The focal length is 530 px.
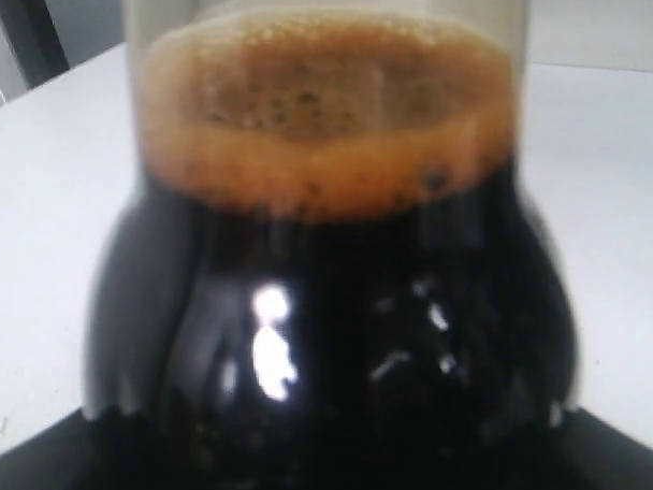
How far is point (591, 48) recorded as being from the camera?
610 millimetres

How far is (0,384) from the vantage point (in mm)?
310

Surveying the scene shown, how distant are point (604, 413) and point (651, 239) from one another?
15.3 cm

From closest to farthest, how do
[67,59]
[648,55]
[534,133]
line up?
[534,133] < [648,55] < [67,59]

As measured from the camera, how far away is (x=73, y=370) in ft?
1.02

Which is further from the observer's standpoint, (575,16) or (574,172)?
(575,16)

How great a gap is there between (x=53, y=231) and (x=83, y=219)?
2.4cm

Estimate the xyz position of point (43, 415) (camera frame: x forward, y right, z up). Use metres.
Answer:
(0.290, -0.152, -0.091)

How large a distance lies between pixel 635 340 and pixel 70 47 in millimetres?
1157

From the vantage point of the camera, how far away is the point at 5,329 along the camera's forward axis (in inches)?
13.57

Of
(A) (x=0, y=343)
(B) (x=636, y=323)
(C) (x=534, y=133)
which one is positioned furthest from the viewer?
(C) (x=534, y=133)

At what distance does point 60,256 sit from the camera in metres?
0.40

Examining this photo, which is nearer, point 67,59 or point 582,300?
point 582,300

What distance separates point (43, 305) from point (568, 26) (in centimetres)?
64.1

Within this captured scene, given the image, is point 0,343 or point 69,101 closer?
point 0,343

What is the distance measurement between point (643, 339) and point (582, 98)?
313mm

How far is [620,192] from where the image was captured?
39.6 cm

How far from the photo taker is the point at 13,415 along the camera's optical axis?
0.961 ft

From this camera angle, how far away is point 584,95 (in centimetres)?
52.3

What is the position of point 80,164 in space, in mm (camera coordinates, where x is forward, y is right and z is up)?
(510, -237, 77)

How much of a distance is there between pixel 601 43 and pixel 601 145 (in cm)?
24.1

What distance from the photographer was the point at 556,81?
1.820 ft

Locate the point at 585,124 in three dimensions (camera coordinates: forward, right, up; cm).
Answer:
(48.0, 23.5, 11.0)
